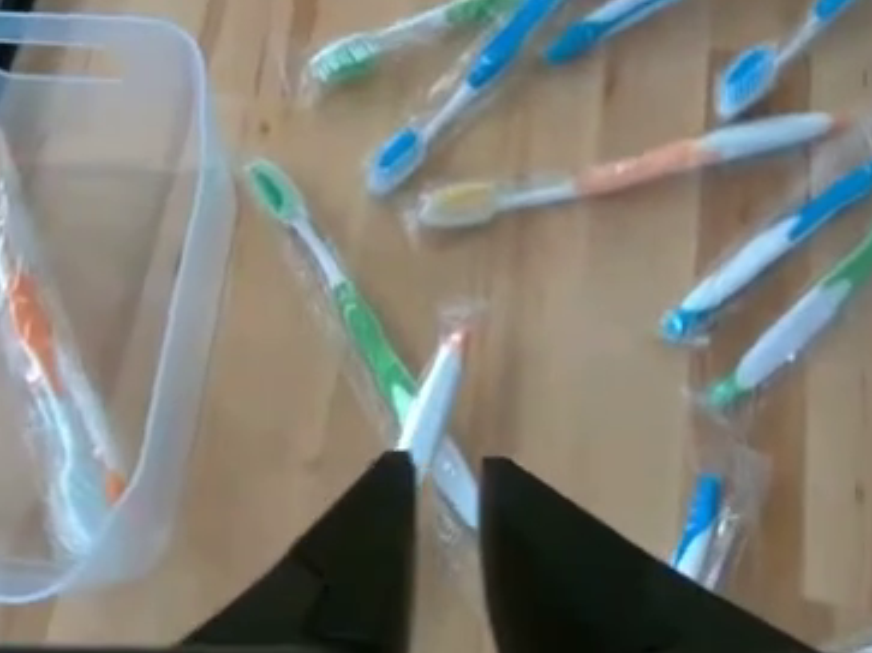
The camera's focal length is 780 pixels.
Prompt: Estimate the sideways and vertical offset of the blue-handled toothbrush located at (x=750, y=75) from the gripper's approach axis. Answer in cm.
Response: Move the gripper 14.6 centimeters to the right and 6.1 centimeters up.

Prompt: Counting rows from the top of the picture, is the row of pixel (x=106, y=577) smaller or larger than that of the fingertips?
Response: The row number is larger for pixel (x=106, y=577).

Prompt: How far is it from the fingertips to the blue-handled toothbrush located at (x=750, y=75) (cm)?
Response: It's 30.0 centimeters.

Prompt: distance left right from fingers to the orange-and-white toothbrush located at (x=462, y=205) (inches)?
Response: About 0.9 inches to the right, I think.

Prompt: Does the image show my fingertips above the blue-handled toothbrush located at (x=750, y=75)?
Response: No.

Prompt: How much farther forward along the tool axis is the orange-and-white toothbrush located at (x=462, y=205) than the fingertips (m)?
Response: Something like 0.234 meters.

